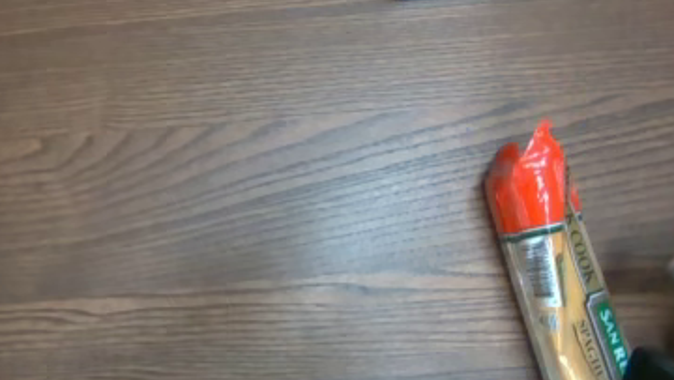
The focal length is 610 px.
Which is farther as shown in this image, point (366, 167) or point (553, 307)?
point (366, 167)

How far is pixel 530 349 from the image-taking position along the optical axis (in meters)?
0.450

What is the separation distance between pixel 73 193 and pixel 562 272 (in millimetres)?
356

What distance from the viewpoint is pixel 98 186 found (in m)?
0.449

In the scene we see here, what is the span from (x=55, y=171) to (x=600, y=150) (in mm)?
417

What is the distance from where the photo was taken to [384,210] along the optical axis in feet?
1.509

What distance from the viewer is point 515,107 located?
1.574ft

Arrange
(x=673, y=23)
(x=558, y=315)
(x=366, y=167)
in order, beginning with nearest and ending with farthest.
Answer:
(x=558, y=315)
(x=366, y=167)
(x=673, y=23)

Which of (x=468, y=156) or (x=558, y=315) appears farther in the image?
(x=468, y=156)

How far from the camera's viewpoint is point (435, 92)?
0.478 meters

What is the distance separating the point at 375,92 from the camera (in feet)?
1.557

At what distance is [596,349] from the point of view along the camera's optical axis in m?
0.425

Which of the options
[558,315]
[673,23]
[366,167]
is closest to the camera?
[558,315]

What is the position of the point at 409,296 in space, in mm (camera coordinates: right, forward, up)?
(51, 451, -77)

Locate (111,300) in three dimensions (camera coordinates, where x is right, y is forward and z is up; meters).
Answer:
(-0.165, 0.436, -0.081)

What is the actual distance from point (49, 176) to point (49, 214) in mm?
29

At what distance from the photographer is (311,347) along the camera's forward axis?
0.440m

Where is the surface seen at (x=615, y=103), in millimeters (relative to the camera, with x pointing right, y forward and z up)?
(215, 486, 67)

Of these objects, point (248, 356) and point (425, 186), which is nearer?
point (248, 356)

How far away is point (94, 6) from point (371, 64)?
228 mm

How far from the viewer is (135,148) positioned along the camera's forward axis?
0.455m

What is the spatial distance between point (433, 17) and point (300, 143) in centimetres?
14.8

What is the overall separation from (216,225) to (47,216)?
0.128 meters
